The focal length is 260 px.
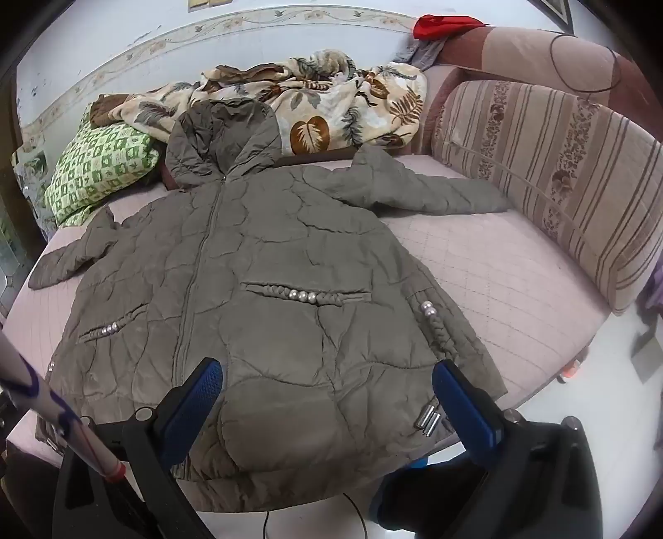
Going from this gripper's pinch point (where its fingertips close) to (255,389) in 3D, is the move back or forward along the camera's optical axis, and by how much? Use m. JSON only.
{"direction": "forward", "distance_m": 0.050}

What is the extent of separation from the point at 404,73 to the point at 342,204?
25.94 inches

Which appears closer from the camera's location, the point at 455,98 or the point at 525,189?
the point at 525,189

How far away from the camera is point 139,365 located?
0.188m

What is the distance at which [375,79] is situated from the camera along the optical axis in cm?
64.3

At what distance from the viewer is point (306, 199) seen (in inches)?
16.66

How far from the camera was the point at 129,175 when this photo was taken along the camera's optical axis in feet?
1.635

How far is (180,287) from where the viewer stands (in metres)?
0.271

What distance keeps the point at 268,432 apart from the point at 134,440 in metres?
0.123

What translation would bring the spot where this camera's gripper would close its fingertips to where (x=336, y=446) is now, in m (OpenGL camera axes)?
(0.005, -0.076, -0.025)

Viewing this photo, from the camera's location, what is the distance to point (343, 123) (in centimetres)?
59.1

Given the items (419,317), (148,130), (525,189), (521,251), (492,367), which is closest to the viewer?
(492,367)

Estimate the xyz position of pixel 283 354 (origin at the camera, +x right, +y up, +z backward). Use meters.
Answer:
(-0.037, -0.056, -0.204)

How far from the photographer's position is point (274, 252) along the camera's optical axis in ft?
1.007

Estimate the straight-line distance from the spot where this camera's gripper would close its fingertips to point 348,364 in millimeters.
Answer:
78

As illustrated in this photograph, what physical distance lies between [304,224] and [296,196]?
106 millimetres

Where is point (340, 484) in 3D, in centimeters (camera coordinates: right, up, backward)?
(1.0, -15.3, -15.3)

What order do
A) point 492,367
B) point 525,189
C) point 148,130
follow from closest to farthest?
point 492,367, point 525,189, point 148,130

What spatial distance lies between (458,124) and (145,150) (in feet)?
2.923

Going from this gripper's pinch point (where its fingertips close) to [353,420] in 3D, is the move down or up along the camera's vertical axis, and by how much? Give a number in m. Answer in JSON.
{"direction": "down", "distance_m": 0.062}

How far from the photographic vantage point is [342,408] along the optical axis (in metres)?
0.175

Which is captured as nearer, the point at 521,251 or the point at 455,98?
the point at 521,251

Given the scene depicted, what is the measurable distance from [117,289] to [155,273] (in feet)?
0.217

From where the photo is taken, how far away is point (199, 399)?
0.082 metres

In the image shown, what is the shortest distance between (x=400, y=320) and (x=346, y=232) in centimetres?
15.7

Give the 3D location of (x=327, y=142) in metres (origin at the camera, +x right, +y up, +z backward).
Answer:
(-0.002, 0.391, -0.616)

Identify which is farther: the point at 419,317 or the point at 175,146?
the point at 175,146
